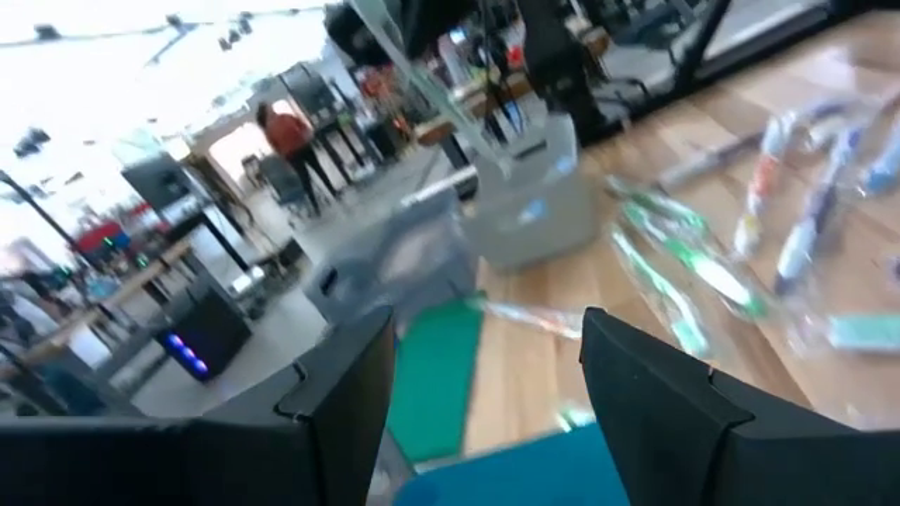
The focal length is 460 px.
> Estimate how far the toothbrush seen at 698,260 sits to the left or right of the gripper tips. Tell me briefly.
Best guess: 0.179 meters right.
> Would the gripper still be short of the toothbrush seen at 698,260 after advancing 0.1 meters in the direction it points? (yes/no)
yes
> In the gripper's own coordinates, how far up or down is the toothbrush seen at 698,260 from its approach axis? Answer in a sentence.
Go 0.067 meters down.
